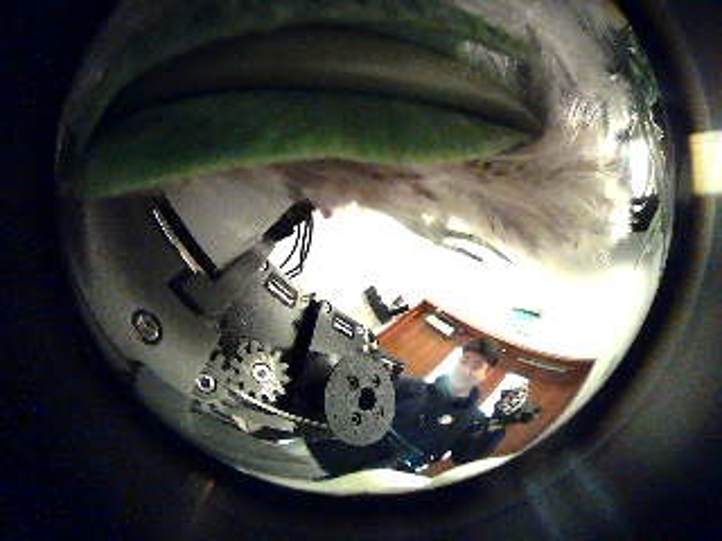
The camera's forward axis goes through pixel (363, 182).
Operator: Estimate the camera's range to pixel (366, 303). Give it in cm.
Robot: 121 cm
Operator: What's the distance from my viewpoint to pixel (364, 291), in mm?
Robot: 1218 mm
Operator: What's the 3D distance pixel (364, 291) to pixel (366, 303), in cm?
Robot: 11 cm
